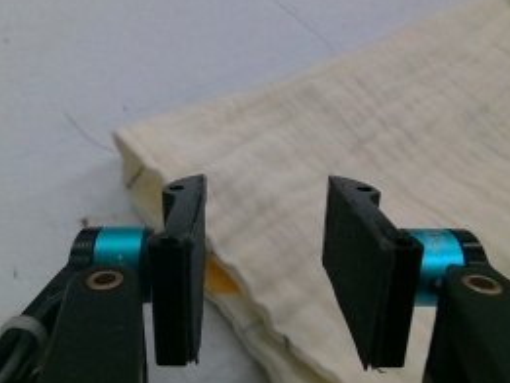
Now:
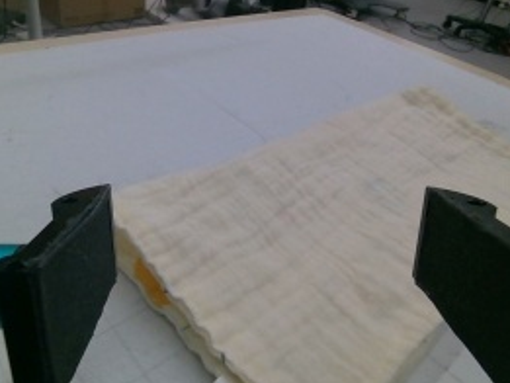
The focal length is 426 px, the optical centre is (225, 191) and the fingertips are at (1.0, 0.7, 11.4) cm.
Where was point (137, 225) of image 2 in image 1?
[172, 161]
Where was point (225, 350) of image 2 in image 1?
[288, 333]
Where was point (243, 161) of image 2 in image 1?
[308, 78]
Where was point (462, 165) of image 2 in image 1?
out of view
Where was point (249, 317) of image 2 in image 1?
[315, 286]
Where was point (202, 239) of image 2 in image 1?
[258, 179]
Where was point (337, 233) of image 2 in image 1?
[429, 178]
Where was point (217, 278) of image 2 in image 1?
[277, 234]
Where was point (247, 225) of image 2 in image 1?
[313, 164]
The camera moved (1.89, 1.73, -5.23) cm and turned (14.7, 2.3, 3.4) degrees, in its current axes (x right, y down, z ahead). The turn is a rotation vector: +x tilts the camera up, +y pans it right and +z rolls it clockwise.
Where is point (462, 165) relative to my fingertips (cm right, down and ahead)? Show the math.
Same point in image 1: out of view, so can't triangulate
Depth ≈ 29.7 cm
Right of the camera ≈ 16.7 cm
Down from the camera ≈ -1.9 cm
From the fingertips = (right, down, depth) - fingertips = (16.7, -1.9, 29.7) - (1.0, 0.7, 11.4) = (15.7, -2.6, 18.3) cm
Between the fingers? no
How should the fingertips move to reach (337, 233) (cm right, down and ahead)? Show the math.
Same point in image 1: (429, 178)
Lens distortion: small
Without the rotation = (429, 178) rotated by (-14.7, -2.3, -3.4) degrees = (415, 276)
Shift in x = 415 - 337 = 78 px
Pixels from centre = 415 - 225 = 190 px
Depth = (focal length × move right - pixels from centre × move ahead) / shift = (426 × 1.89 - 190 × (-5.23)) / 78 = (805.14 - (-993.7)) / 78 = 1798.84 / 78 = 23.1 cm
Right of the camera = (x - centre x) × depth / focal length = (337 - 225) × 23.1 / 426 = 6.1 cm
Down from the camera = (y - centre y) × depth / focal length = (233 - 191) × 23.1 / 426 = 2.3 cm
From the fingertips = (right, down, depth) - fingertips = (6.1, 2.3, 23.1) - (1.0, 0.7, 11.4) = (5.1, 1.6, 11.7) cm
Between the fingers? no
